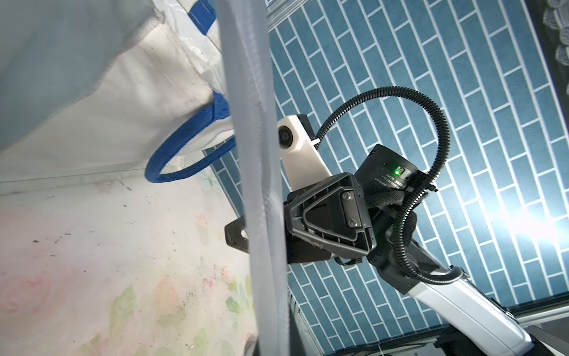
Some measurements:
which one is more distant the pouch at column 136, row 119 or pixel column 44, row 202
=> The more distant is pixel column 44, row 202.
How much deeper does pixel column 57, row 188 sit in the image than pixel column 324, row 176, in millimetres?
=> Close to 56 mm.
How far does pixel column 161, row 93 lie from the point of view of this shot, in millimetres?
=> About 175 mm from the camera.
